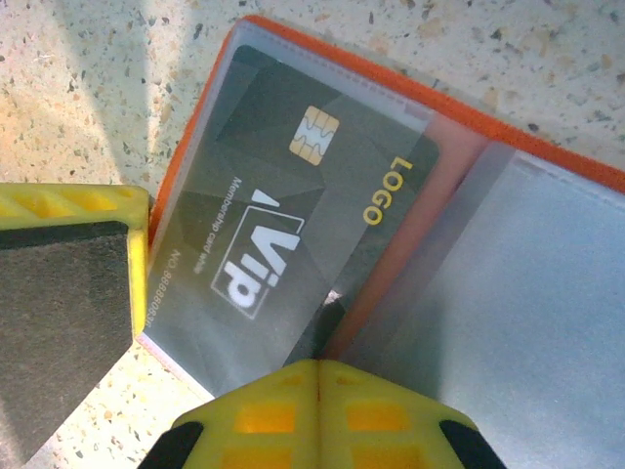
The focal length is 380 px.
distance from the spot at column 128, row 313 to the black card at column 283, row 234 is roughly 4.2 cm
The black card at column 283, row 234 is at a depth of 8.8 cm.
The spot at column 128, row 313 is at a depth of 9.1 cm.
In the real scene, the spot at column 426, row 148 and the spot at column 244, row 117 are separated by 4.3 cm, point to point.
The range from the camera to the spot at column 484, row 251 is 7.3 cm.
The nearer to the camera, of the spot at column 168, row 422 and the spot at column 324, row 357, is the spot at column 324, row 357.
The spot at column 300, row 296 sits 8.8 cm from the camera.
